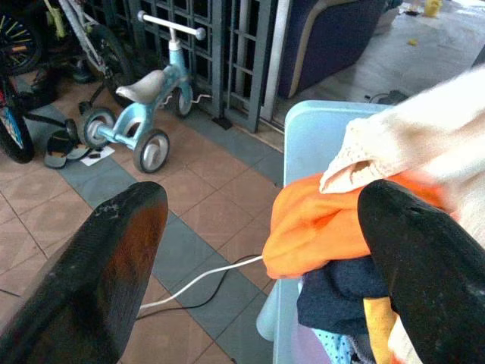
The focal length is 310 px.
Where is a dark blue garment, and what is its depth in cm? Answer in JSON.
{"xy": [330, 305], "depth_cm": 22.6}
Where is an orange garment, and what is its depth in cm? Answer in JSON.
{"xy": [315, 227], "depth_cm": 24.5}
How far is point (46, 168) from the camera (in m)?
1.18
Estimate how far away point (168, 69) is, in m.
1.24
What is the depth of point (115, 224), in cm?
6.9
